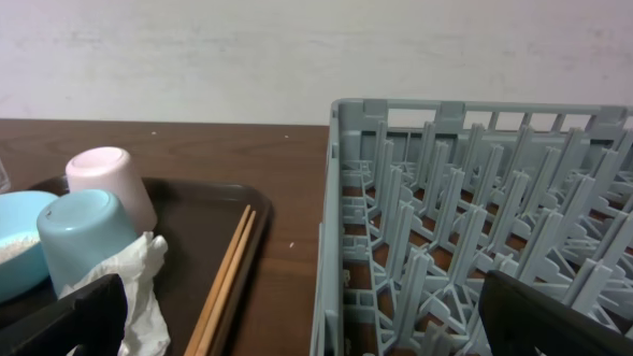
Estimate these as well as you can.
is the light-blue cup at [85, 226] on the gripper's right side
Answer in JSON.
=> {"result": false}
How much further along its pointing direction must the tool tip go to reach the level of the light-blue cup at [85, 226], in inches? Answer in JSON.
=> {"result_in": 5.3}
